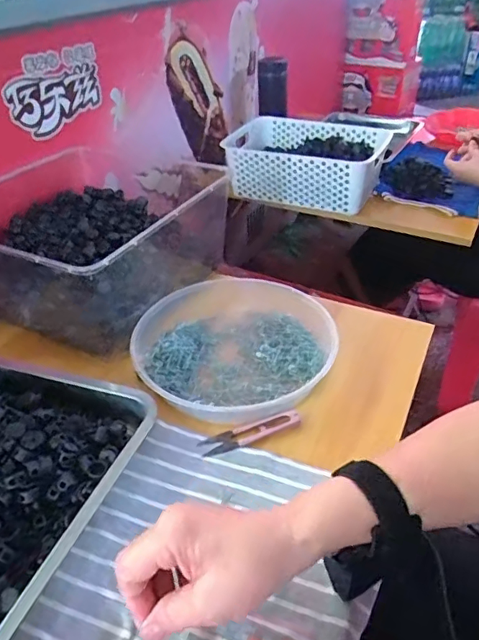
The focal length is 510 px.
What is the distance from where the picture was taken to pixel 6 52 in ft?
2.23

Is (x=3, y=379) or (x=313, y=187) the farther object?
(x=313, y=187)

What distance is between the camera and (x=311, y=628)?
14.70 inches

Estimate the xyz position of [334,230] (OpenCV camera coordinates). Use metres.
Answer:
(0.260, -0.247, 1.398)

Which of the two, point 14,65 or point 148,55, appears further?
point 148,55

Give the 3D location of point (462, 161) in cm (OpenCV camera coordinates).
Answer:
(45.1, -32.0, 101.6)

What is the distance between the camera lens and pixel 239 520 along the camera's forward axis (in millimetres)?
333

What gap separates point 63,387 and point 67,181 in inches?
16.71

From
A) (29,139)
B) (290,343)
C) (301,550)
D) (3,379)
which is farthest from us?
(29,139)

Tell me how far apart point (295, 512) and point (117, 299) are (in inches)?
16.46

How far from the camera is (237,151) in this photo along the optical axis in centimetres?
99.0

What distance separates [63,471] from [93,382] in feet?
0.33

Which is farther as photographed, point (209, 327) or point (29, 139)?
point (29, 139)

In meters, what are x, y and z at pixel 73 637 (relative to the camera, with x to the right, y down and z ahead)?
(-0.118, 0.227, 0.378)

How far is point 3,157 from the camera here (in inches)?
28.66

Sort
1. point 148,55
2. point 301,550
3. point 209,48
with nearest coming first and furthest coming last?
point 301,550 < point 148,55 < point 209,48

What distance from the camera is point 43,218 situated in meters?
0.73

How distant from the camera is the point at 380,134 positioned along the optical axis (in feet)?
3.37

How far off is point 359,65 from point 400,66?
0.14 meters

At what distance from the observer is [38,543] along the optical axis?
0.42 m

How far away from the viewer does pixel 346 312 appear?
66.9 centimetres

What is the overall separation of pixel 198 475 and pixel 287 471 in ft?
0.27

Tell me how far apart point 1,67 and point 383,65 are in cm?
138.3
